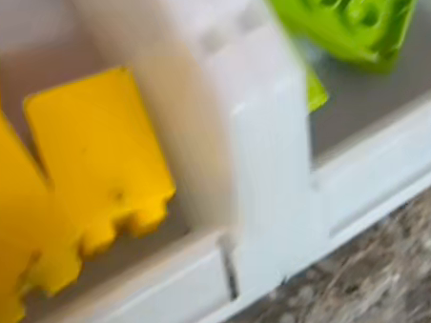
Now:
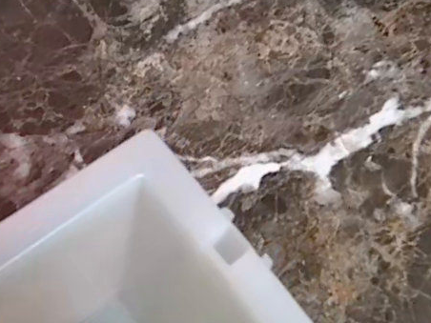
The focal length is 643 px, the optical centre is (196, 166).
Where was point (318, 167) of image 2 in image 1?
out of view
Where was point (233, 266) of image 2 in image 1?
out of view
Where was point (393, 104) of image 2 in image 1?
out of view
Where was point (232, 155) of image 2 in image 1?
out of view
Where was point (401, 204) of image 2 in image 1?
out of view
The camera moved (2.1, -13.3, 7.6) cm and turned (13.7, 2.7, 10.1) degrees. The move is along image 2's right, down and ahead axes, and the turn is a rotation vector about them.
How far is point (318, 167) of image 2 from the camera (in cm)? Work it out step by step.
Match in image 1: out of view, so can't triangulate
Estimated depth ~ 25.8 cm
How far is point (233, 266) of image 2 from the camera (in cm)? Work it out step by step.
Match in image 1: out of view, so can't triangulate
Estimated depth ~ 14.7 cm
